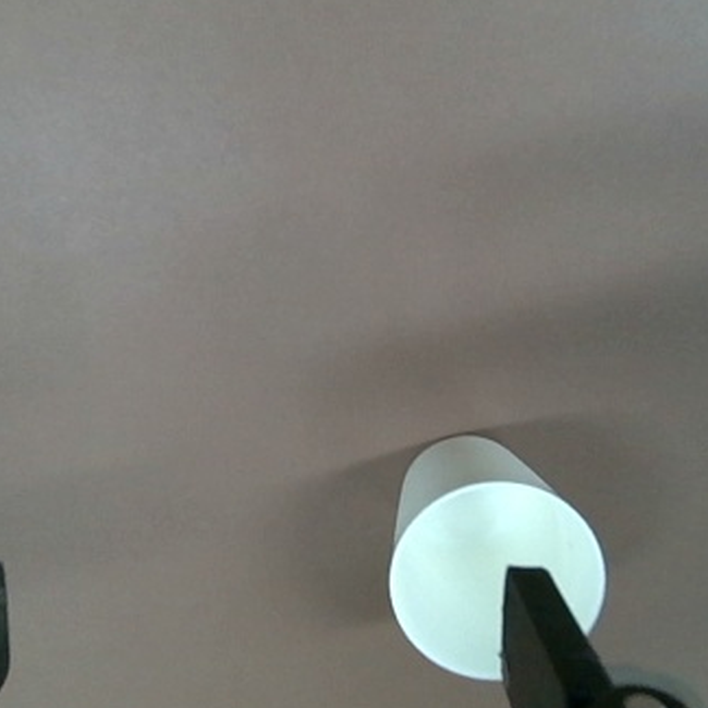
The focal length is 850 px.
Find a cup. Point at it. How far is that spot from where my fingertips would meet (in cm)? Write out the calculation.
Where the fingertips would meet: at (254, 612), depth ≈ 16.4 cm
Cup: at (478, 513), depth ≈ 30.2 cm
Ahead = object depth - fingertip depth = 30.2 - 16.4 = 13.8 cm
Right of the fingertips ≈ 7.1 cm
Down from the fingertips ≈ 1.7 cm
Total distance = √(ahead² + right² + down²) = √(13.8² + 7.1² + 1.7²) = 15.6 cm
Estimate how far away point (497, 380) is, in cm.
37.7
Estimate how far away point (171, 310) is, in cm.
37.8
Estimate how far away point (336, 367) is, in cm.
37.9
